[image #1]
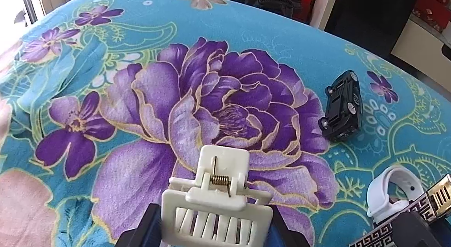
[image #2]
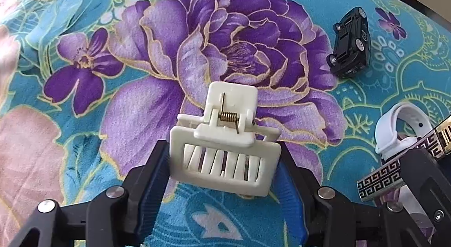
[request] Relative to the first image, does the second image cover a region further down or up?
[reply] down
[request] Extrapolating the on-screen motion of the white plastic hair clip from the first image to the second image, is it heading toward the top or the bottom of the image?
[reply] the top
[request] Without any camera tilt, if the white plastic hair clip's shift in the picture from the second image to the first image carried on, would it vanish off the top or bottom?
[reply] bottom
